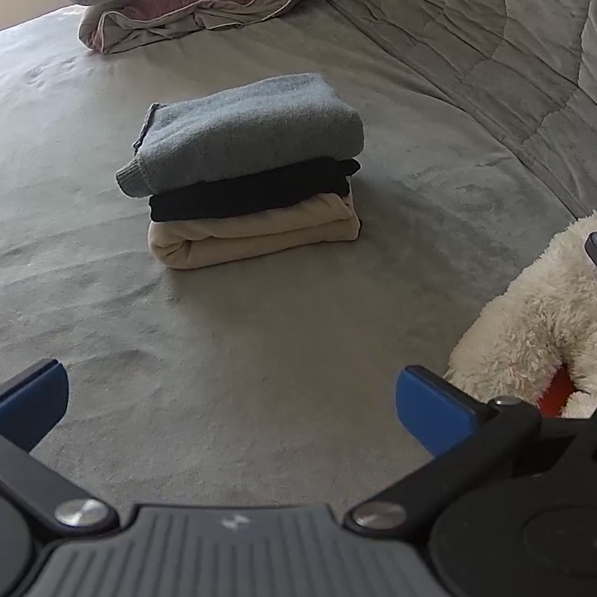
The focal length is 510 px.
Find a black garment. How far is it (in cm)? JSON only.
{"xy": [282, 187], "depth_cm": 41.8}
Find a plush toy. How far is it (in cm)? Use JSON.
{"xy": [560, 322], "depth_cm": 29.2}
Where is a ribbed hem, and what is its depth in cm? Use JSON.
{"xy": [130, 177], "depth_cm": 40.8}
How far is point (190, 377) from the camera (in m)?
0.39
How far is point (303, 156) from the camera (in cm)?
40.5
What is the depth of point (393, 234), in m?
0.46
